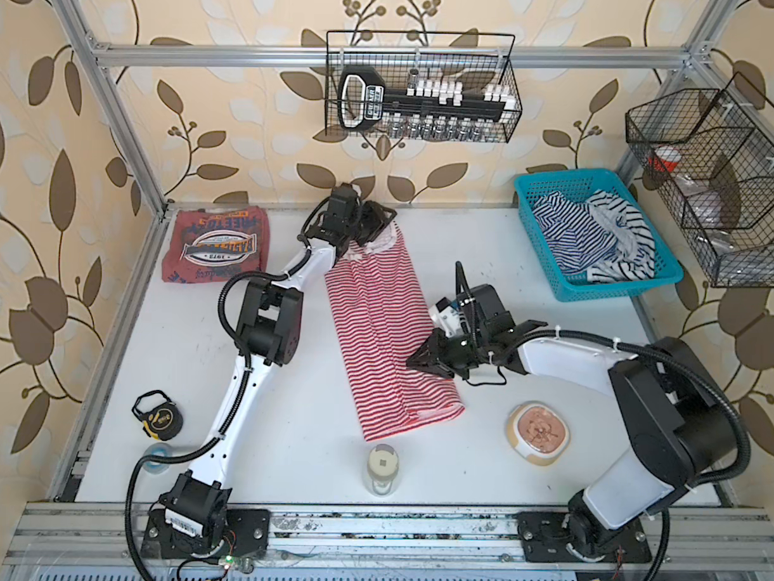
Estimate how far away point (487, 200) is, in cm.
125.5
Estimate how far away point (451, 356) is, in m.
0.812
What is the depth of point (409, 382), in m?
0.920
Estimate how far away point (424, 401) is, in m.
0.883
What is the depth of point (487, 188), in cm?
123.0
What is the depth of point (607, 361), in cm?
52.6
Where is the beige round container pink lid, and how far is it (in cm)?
(539, 432), 83.5 cm
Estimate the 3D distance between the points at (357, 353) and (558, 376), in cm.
42.9
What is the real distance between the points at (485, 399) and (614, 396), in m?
0.418
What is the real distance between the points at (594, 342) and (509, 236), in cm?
61.9
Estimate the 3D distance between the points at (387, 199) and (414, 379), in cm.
51.2
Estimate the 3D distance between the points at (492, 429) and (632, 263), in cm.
50.2
